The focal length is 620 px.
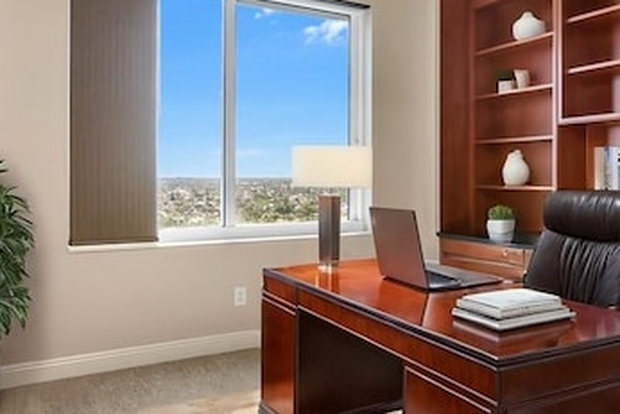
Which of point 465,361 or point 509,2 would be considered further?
point 509,2

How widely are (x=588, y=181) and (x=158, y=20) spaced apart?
2.89 metres

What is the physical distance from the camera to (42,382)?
11.6ft

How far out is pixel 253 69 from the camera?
4160 mm

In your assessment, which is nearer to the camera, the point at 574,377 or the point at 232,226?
the point at 574,377

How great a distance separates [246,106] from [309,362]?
2107 mm

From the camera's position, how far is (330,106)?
4.43 meters

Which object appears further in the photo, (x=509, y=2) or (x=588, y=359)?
(x=509, y=2)

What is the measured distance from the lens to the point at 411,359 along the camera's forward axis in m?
1.71

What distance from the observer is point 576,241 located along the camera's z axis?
2226mm

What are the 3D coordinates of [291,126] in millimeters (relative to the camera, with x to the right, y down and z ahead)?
(-117, -556, 4279)

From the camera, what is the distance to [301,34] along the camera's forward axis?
4334mm

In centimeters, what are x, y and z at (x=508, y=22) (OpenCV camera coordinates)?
(153, -144, 456)

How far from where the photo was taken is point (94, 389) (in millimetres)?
3409

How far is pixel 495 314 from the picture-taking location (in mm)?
1591

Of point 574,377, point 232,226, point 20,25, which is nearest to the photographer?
point 574,377

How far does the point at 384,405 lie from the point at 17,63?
2546 mm

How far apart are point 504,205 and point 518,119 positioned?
26.6 inches

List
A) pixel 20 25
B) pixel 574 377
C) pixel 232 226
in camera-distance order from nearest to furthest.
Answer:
pixel 574 377 < pixel 20 25 < pixel 232 226

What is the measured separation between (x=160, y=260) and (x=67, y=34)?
1352mm

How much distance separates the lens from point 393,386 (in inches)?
107

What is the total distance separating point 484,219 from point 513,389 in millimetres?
3465

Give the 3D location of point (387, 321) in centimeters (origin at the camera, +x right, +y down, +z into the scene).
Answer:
(23, 33, 181)
